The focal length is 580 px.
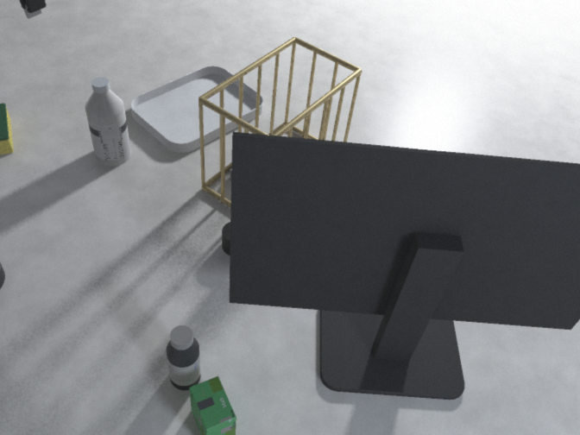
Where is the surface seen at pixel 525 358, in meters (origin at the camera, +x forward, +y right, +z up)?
(0.919, 0.375, -0.225)

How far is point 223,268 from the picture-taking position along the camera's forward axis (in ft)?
3.229

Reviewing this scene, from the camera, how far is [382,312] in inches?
32.91

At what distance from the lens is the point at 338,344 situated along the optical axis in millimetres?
895

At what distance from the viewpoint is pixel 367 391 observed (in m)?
0.849

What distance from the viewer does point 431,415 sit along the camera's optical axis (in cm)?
84.2

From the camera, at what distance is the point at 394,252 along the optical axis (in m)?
0.734

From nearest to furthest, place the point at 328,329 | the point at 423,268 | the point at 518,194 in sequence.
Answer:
the point at 518,194 → the point at 423,268 → the point at 328,329

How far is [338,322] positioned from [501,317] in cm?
24.5

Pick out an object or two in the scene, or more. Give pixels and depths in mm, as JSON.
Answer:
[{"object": "tray", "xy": [179, 108], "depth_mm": 1257}, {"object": "bottle", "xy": [183, 358], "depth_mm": 770}, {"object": "monitor", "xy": [414, 241], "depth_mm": 704}]

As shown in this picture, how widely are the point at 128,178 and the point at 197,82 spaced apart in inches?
13.21

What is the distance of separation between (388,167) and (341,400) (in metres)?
0.392

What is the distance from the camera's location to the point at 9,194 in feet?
3.454

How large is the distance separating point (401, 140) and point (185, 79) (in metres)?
0.505

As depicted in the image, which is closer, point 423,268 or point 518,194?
point 518,194

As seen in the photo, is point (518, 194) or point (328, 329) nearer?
point (518, 194)

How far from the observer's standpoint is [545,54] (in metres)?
1.552

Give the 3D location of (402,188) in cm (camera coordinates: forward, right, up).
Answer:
(64.9, 12.7, 3.2)
